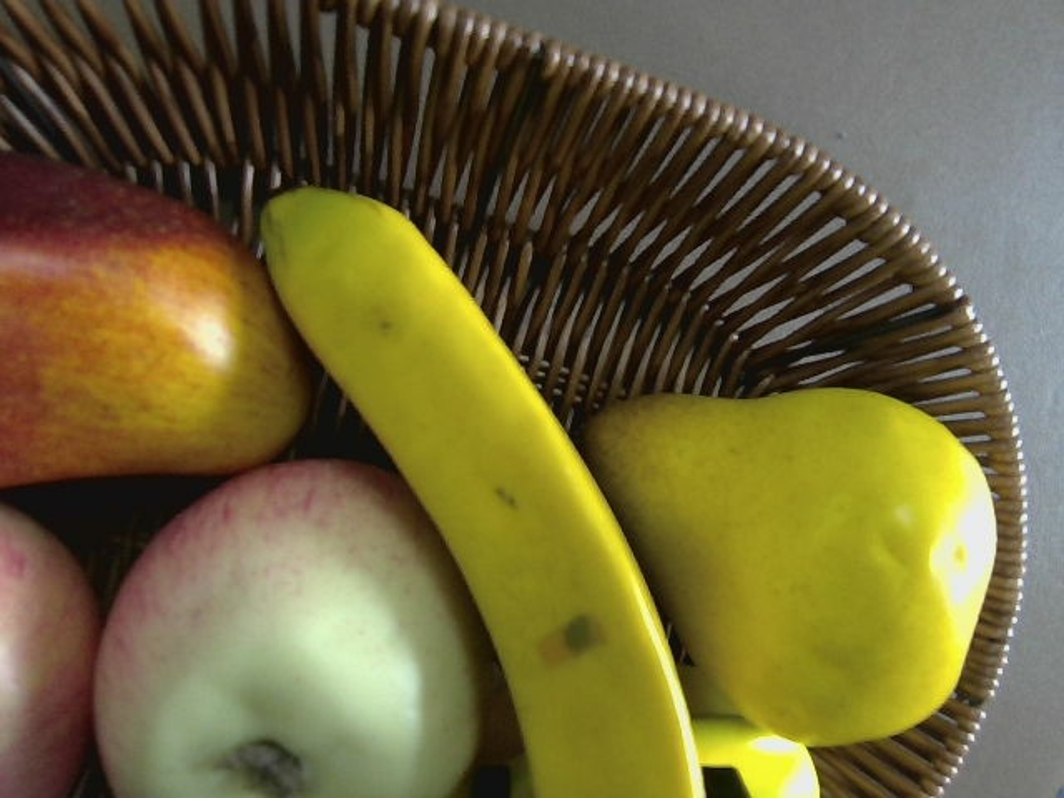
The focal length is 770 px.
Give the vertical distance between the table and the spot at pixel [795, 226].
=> 3.5 cm
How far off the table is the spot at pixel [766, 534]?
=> 6.6 cm
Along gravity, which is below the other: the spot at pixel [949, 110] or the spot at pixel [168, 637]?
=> the spot at pixel [949, 110]
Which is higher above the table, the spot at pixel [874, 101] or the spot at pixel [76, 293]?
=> the spot at pixel [76, 293]
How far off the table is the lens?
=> 19.9 cm
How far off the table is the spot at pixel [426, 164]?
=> 2.0 cm
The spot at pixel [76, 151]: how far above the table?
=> 1.8 cm
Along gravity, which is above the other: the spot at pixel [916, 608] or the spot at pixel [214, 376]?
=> the spot at pixel [916, 608]
